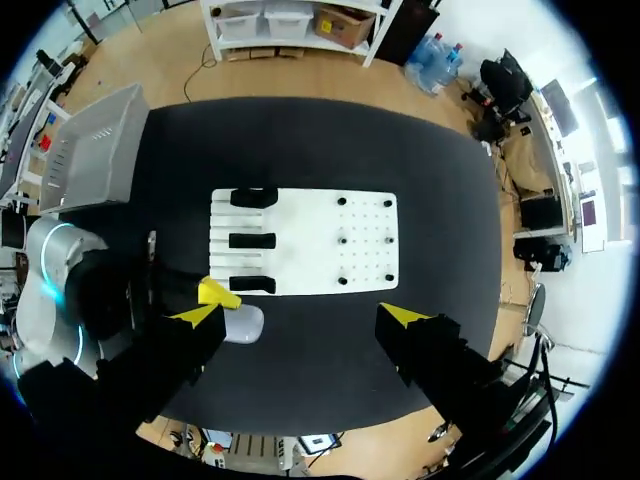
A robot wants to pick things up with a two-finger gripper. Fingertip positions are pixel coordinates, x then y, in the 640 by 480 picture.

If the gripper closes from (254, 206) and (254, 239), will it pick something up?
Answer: No

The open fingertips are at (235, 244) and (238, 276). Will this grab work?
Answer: No

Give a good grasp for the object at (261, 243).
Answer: [[253, 227], [253, 256]]

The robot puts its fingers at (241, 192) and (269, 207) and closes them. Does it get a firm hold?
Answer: No

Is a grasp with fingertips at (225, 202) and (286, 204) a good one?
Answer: Yes

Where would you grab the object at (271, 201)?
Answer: [[254, 216], [256, 184]]

